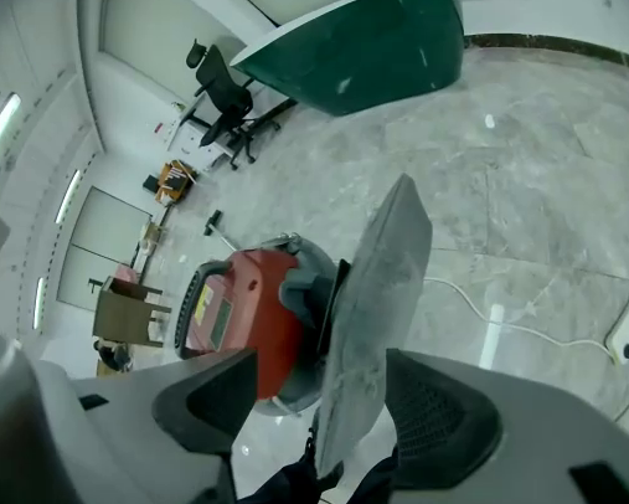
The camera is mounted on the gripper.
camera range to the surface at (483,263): 39.5 cm
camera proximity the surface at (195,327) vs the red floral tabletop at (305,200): no red floral tabletop in view
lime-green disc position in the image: not in view
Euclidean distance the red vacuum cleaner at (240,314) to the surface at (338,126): 117.8 cm
